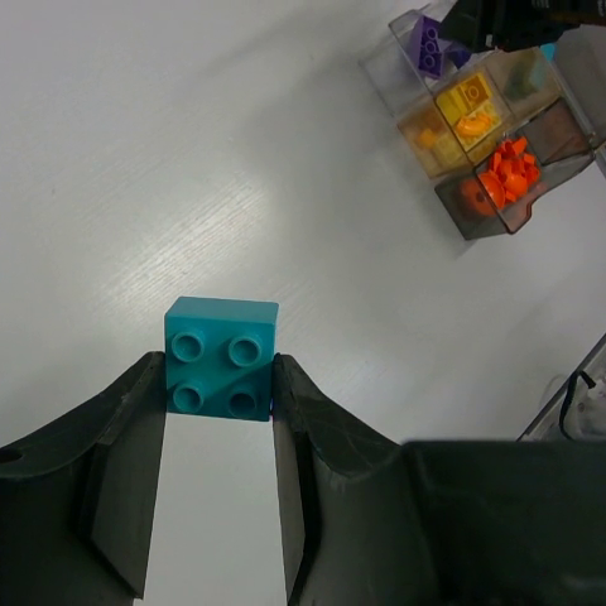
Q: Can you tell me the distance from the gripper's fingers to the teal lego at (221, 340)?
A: about 1.5 cm
